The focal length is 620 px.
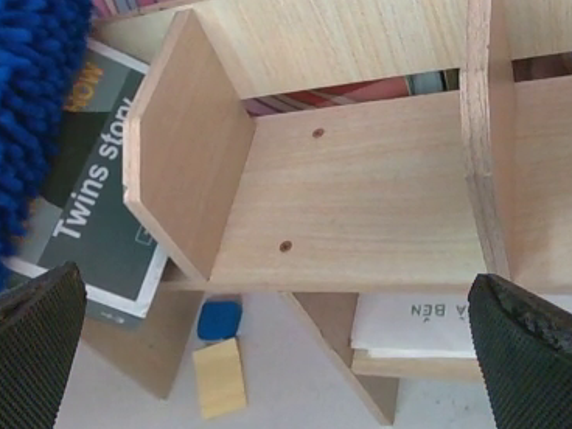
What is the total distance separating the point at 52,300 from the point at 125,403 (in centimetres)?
59.4

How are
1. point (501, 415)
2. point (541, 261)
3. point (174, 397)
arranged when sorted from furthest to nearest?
point (174, 397) > point (541, 261) > point (501, 415)

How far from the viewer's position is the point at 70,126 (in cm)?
38.9

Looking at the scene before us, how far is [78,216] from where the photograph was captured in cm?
36.8

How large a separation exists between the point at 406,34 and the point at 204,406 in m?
0.431

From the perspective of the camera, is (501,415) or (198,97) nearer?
(501,415)

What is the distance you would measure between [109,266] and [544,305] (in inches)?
11.44

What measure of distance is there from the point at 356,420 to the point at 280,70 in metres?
0.328

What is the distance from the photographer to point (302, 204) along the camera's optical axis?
0.402 m

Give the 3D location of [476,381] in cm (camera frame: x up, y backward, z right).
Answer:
(-11.5, -42.3, 13.1)

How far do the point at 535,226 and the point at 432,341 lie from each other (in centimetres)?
14.0

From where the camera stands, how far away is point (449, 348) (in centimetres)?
42.5

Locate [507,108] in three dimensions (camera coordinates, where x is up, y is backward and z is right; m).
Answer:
(0.056, -0.325, 0.117)

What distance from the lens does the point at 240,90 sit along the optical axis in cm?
43.8

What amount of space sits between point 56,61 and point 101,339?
0.301 meters

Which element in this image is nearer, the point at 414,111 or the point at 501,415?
the point at 501,415

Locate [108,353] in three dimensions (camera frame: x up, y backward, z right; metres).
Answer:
(-0.132, -0.583, -0.169)

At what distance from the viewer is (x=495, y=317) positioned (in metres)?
0.135

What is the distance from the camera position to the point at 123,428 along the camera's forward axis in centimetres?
65.7

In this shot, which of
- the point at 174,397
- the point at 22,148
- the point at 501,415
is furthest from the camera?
the point at 174,397

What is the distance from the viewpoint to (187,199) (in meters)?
0.374

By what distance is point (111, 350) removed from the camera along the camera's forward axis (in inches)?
23.15
